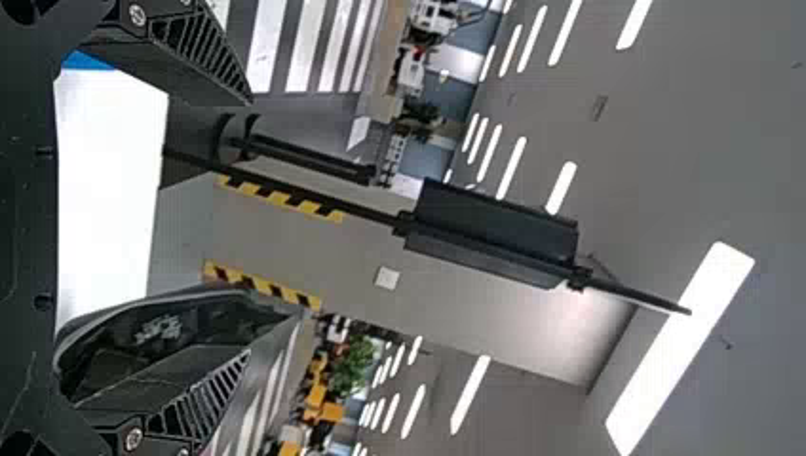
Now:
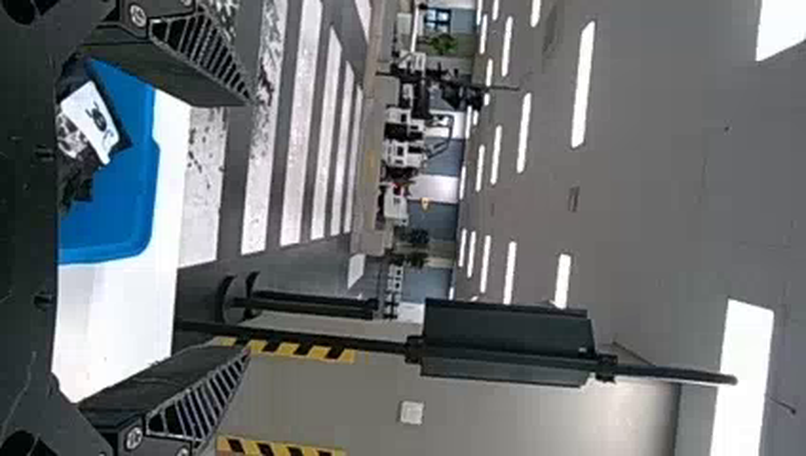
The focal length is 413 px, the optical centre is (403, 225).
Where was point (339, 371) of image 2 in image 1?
[325, 228]
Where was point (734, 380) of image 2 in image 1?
[688, 313]
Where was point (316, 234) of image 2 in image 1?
[324, 87]
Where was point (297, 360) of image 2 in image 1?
[287, 209]
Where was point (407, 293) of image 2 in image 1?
[405, 166]
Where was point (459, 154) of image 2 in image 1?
[491, 30]
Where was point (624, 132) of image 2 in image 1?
[680, 43]
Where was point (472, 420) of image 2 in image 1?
[441, 296]
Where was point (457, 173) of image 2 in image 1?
[484, 51]
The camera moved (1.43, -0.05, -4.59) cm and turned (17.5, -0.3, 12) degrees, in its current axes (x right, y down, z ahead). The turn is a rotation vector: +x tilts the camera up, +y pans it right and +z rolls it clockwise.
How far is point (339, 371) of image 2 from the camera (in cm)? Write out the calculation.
Same point in image 1: (325, 228)
Lens distortion: small
With the camera's turn undone = (325, 228) rotated by (-17.5, 0.3, -12) degrees = (339, 375)
Parallax in y = 375 - 371 = 4 px, too small to triangulate
Depth: about 235.1 cm
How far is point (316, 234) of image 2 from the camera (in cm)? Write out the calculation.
Same point in image 1: (324, 87)
Lens distortion: small
With the camera's turn undone = (324, 87) rotated by (-17.5, 0.3, -12) degrees = (317, 235)
Parallax in x = 317 - 316 = 1 px, too small to triangulate
Depth: about 402.6 cm
